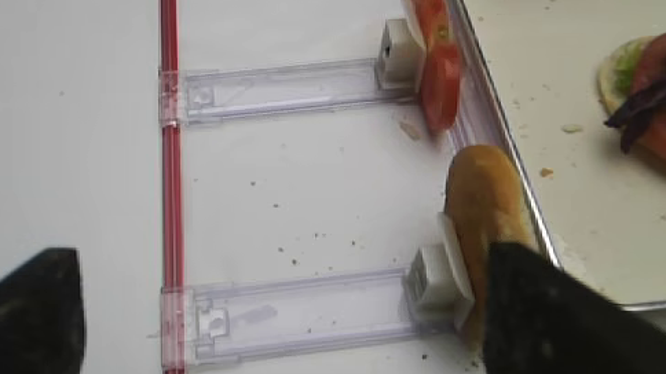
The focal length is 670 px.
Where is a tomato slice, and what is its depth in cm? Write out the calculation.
Location: (441, 77)
Edges: (440, 44), (440, 131)
Size in the image = 131 - 44 = 87 px
True size: about 4.6 cm
Depth = focal length * true size / size in the image = 670 * 4.6 / 87 = 35.4 cm
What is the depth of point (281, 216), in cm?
36.2
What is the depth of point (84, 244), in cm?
35.5
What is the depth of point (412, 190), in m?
0.369
